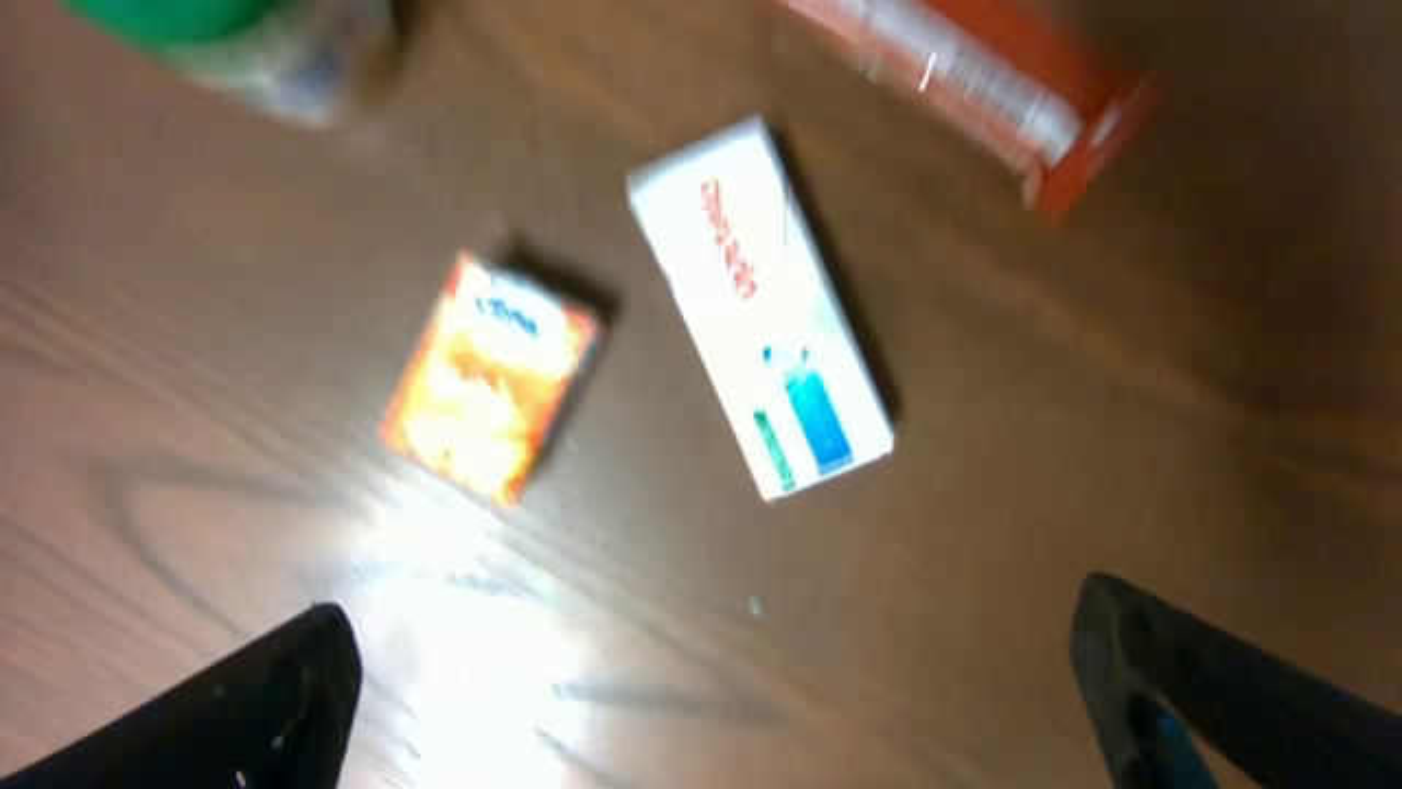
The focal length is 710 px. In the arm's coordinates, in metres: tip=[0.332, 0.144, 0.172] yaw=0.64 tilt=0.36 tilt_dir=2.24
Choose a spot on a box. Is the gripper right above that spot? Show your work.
Box: at (724, 222)
Where the gripper would land: (703, 452)
Error right in the image ≈ 0.007 m
Error up in the image ≈ 0.082 m
Image right, in the arm's axes = (cos(yaw), sin(yaw)) = (cos(0.64), sin(0.64)) = (0.802, 0.597)
Image up, in the arm's axes = (-sin(yaw), cos(yaw)) = (-0.597, 0.802)
Move = error right * image right + error up * image up = 0.007 * (0.802, 0.597) + 0.082 * (-0.597, 0.802) = (-0.043, 0.070) m
Target = tip + move = (0.332, 0.144) + (-0.043, 0.070) = (0.289, 0.214) m
Length of the move = sqrt((-0.043)^2 + 0.070^2) = 0.082 m
Lined up (within 0.02 m)? 0.082 >= 0.02, so no
